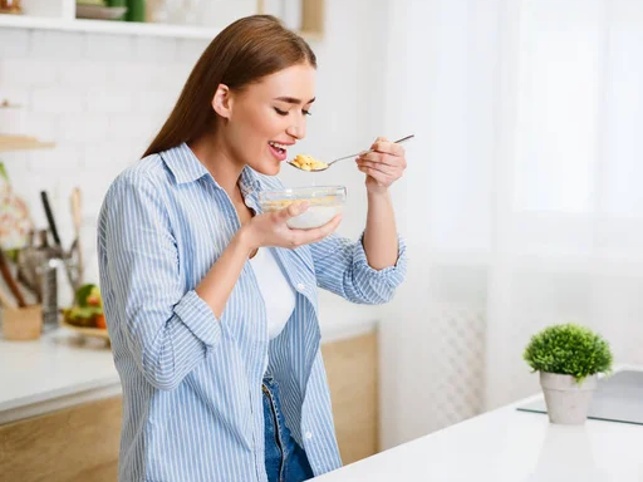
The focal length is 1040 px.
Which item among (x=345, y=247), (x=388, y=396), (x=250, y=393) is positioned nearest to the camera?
(x=250, y=393)

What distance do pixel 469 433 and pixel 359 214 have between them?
6.19ft

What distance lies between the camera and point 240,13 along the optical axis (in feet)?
11.0

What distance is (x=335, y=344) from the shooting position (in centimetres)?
347

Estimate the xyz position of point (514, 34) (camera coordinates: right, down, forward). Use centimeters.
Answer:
(63, -68, 341)

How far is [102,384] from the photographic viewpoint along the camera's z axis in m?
2.59

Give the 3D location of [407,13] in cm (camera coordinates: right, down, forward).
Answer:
(30, -80, 363)

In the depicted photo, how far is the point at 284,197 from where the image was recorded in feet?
5.82

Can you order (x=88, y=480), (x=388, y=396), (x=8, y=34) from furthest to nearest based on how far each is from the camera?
(x=388, y=396) > (x=8, y=34) > (x=88, y=480)

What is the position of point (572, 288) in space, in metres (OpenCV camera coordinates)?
(0.82, 0.15, 3.39)

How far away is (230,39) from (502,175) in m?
1.81

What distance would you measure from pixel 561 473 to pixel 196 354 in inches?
26.2

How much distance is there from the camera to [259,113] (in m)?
1.83

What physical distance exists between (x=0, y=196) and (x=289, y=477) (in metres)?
1.53

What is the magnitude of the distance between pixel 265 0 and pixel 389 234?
75.6 inches

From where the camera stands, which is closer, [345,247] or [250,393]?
[250,393]

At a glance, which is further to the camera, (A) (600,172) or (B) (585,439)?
(A) (600,172)

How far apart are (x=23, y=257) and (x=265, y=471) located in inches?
59.5

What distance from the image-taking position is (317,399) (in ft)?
6.58

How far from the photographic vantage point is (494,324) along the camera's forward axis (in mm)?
3505

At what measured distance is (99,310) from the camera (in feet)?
9.78

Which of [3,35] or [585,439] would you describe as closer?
[585,439]

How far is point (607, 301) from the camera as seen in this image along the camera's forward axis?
332 cm
